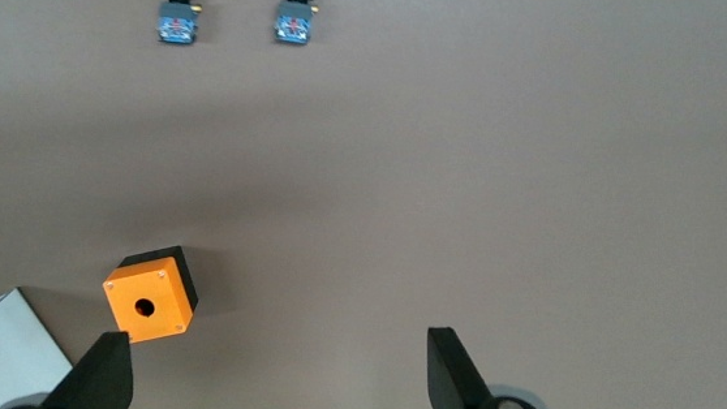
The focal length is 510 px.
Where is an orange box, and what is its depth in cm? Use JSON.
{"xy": [151, 296], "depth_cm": 53.9}
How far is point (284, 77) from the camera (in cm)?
54.7
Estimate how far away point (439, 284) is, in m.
0.603
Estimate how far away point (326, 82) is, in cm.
54.7
